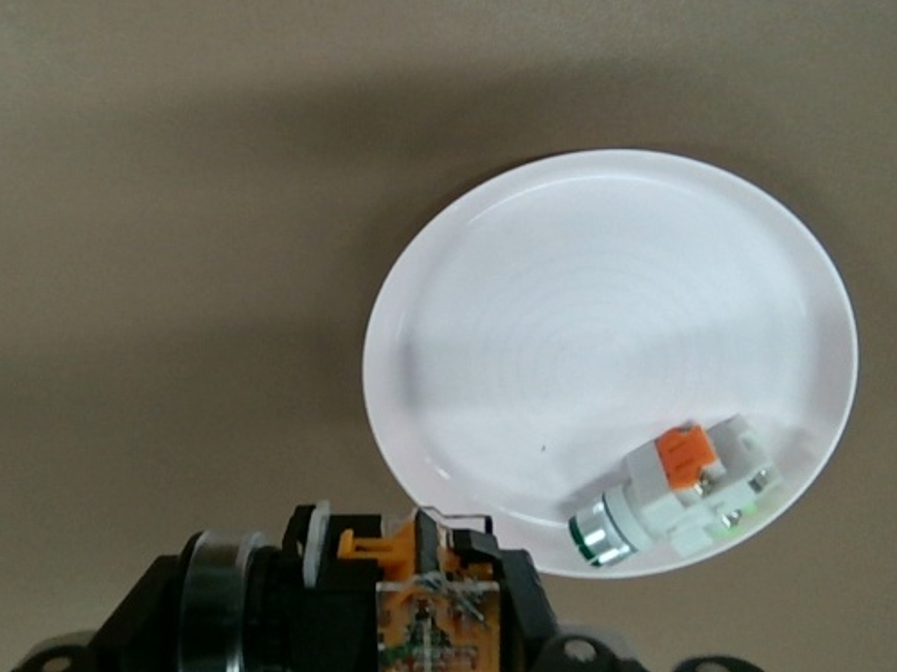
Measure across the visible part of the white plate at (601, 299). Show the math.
True span ≈ 18.4 cm
Edge pixels: (407, 248), (819, 469)
Span in the image = sqrt((819 - 407)^2 + (469 - 248)^2) = 468 px
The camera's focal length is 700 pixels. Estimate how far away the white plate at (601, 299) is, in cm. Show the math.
Distance = focal length * true span / span in the image = 700 * 18.4 / 468 = 27.5 cm
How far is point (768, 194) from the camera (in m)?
0.253
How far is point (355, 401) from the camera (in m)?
0.313
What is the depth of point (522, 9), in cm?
24.2
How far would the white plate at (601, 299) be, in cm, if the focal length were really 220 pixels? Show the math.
Distance = focal length * true span / span in the image = 220 * 18.4 / 468 = 8.6 cm
